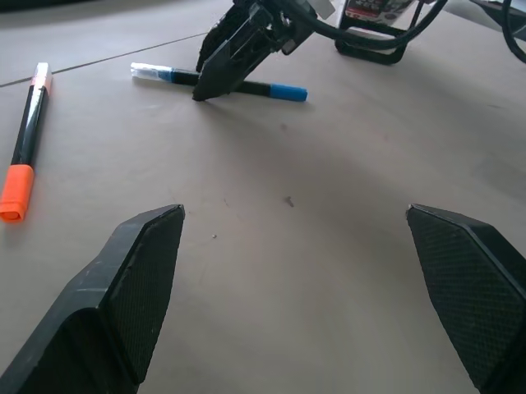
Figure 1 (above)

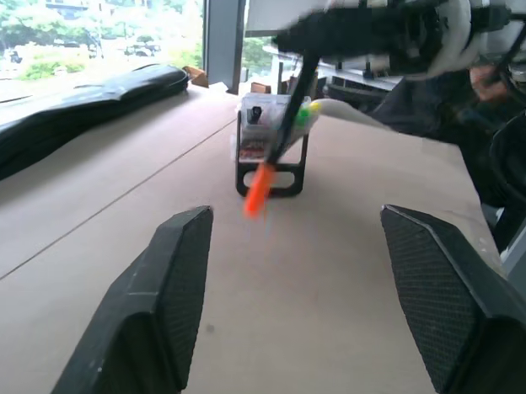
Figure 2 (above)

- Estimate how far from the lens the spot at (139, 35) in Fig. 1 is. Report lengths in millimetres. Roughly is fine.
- Maybe 289 mm.
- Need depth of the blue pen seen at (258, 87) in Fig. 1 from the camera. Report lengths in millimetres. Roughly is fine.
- About 257 mm.
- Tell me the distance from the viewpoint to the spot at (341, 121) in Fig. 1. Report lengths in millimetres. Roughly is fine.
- Maybe 256 mm.
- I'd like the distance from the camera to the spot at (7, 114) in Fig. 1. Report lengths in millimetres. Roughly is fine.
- 189 mm, roughly.
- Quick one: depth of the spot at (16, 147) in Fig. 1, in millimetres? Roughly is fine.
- Looks like 170 mm.
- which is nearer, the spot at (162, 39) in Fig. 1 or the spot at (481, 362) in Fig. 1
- The closer one is the spot at (481, 362) in Fig. 1.
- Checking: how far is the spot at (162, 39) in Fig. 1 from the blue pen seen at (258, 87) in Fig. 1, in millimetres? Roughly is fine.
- Around 112 mm.
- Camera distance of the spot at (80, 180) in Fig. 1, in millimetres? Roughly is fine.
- The camera is 167 mm from the spot at (80, 180) in Fig. 1.
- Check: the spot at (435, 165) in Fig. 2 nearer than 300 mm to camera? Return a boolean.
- false
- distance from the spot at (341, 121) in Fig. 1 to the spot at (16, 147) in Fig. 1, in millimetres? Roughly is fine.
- Straight line: 214 mm.
